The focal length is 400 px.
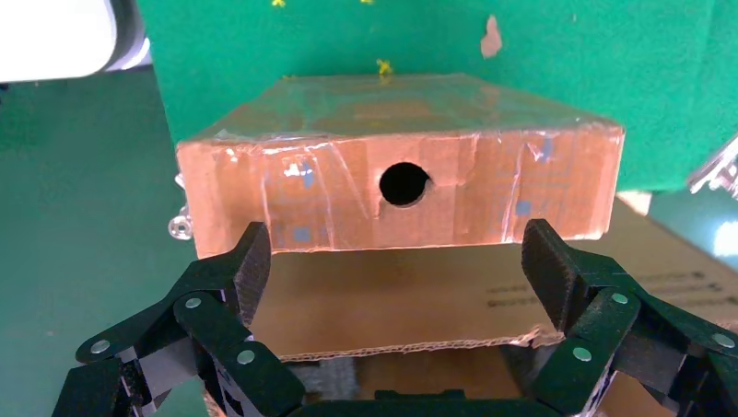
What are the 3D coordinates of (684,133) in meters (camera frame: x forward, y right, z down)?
(0.384, 0.306, -0.073)

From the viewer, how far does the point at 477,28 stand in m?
0.343

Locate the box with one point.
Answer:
(398, 188)

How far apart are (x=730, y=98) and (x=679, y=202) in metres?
0.112

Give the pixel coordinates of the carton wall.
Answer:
(392, 297)

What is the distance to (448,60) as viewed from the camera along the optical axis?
352mm

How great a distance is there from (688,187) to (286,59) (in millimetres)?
417

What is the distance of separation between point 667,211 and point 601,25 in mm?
220

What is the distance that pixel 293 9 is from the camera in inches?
13.09

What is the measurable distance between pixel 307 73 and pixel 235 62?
62mm

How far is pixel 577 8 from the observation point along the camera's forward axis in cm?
34.7

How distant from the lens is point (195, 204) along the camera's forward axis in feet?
0.502

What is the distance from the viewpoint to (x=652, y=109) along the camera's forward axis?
38.2 cm

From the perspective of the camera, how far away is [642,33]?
0.358m

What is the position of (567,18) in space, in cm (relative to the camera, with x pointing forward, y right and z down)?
(34.9, 17.4, -16.7)

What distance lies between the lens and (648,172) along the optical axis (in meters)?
0.398
